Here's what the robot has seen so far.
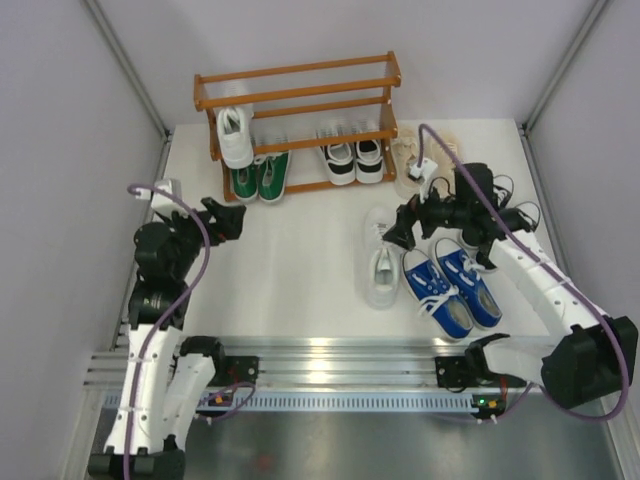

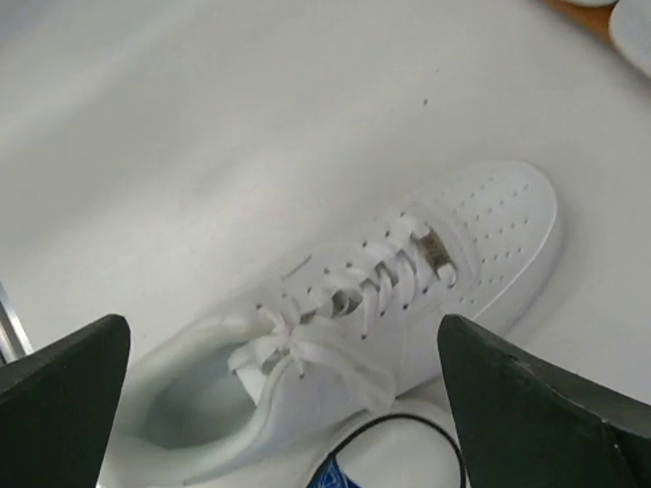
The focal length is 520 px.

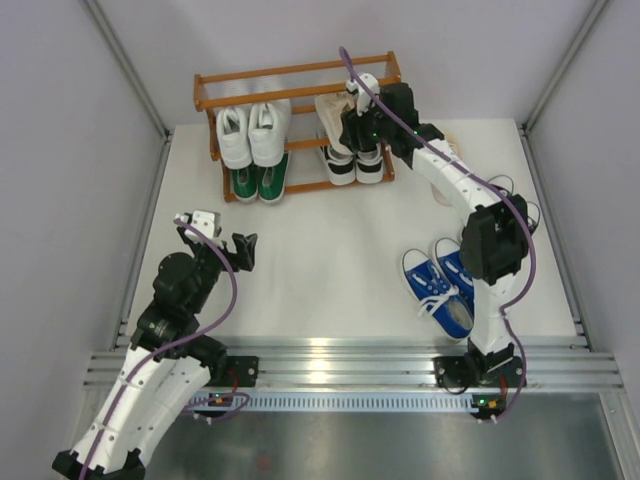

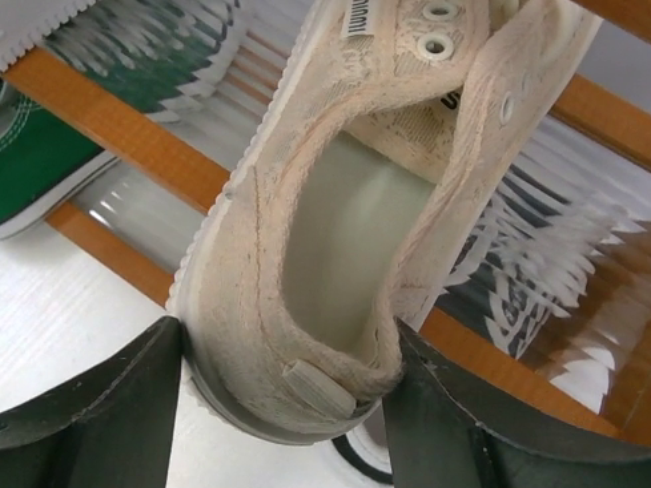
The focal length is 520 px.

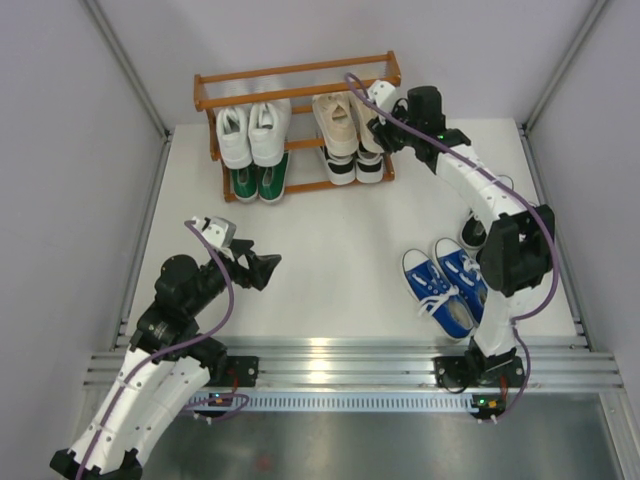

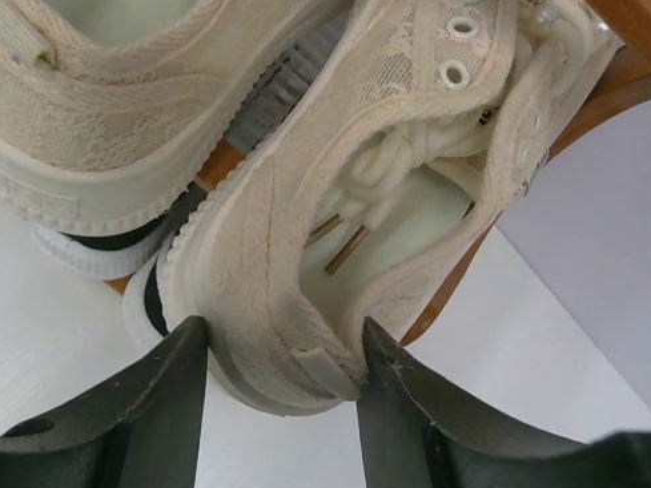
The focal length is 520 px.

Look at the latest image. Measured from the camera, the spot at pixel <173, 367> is 9.8 centimeters away.
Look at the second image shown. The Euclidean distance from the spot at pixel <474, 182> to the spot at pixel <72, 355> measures 23.0 centimeters.
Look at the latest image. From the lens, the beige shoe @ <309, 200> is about 13.9 centimeters away.
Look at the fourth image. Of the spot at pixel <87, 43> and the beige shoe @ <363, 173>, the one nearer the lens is the beige shoe @ <363, 173>.
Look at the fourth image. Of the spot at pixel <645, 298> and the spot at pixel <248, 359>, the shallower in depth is the spot at pixel <248, 359>.
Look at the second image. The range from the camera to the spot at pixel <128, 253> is 37.4 centimeters.
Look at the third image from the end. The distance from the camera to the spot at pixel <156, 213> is 36.2 centimeters.
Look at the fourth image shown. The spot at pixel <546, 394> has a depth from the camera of 19.6 centimeters.
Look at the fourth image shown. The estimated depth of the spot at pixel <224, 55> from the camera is 35.9 centimeters.
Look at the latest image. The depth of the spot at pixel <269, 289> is 13.5 centimeters.
